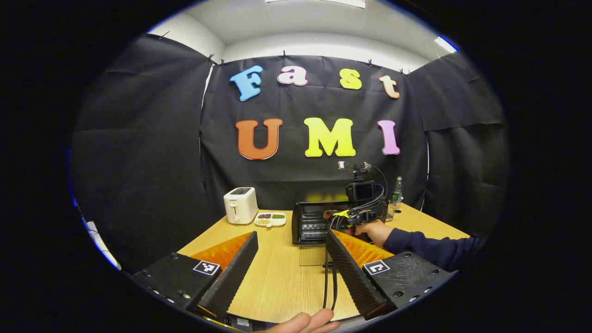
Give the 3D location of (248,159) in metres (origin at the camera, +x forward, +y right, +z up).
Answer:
(0.917, -0.293, 0.073)

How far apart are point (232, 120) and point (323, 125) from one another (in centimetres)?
61.9

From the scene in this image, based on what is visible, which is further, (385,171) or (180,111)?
(385,171)

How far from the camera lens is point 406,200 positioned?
2.913ft

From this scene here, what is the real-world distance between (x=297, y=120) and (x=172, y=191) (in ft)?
3.05

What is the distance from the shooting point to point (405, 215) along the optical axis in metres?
0.58

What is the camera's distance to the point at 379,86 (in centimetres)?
88.0

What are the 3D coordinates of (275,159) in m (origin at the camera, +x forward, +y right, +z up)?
(0.923, -0.118, 0.075)

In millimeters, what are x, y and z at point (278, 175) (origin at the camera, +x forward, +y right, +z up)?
(925, -98, -38)

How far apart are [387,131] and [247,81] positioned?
113.2cm

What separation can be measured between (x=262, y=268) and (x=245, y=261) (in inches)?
13.46

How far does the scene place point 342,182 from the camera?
0.92m

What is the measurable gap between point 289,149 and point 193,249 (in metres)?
0.81

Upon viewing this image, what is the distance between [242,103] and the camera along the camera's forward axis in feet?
2.98

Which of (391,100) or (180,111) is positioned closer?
(180,111)

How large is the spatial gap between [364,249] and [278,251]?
428mm

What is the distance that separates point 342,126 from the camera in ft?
3.02

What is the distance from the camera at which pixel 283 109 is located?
3.053 ft

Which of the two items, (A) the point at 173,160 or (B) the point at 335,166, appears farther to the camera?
(B) the point at 335,166

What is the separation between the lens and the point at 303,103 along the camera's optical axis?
933mm

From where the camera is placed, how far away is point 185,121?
700 mm
